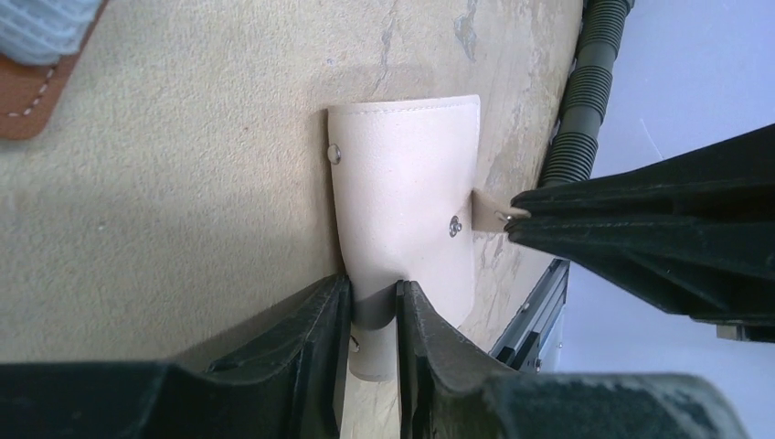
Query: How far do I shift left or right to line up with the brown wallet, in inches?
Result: 2.2 inches to the left.
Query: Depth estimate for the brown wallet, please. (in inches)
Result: Around 2.6 inches.
